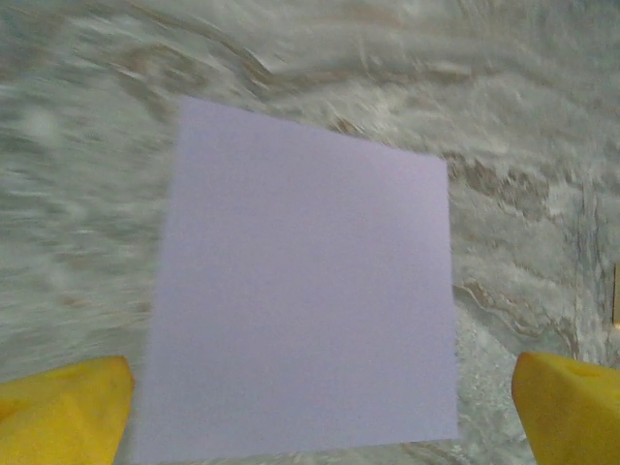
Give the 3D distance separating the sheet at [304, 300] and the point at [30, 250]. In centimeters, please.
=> 14.2
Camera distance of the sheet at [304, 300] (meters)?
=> 0.227
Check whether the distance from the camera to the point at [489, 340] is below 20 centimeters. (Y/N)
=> N
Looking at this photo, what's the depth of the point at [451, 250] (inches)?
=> 11.0
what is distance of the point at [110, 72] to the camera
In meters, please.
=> 0.212
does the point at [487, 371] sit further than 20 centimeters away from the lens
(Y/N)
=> Y
